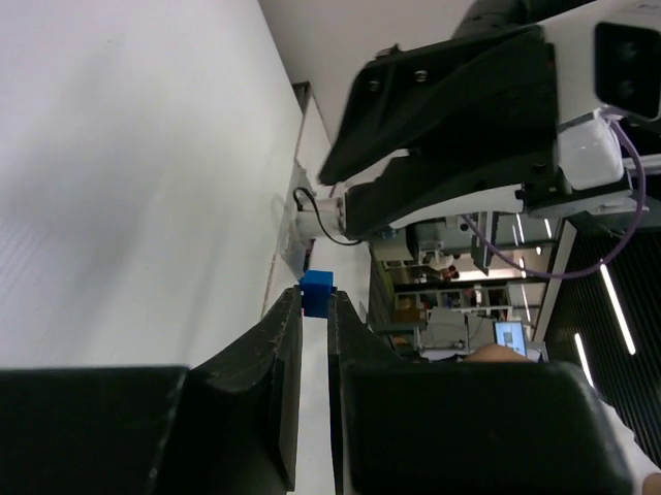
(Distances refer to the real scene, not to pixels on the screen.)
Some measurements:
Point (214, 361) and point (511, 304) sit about 5.566 m from each other.
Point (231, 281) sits 0.479 m from the camera.
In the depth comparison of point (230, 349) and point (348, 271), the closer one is point (230, 349).
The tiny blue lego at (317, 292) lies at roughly 0.140 m from the camera.
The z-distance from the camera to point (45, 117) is 0.267 m.
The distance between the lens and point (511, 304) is 5.115 m.
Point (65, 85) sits 0.283 m from the camera.
